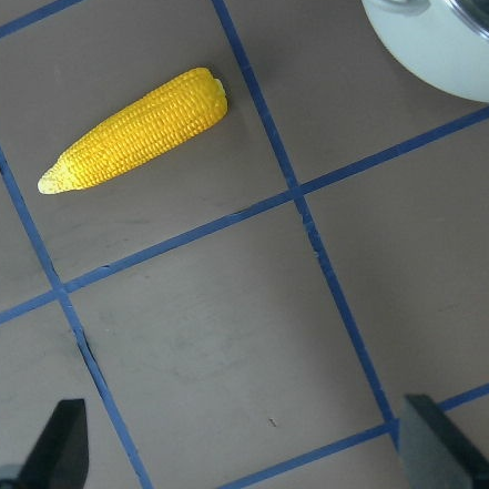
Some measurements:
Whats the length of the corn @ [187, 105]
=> 7.4 inches
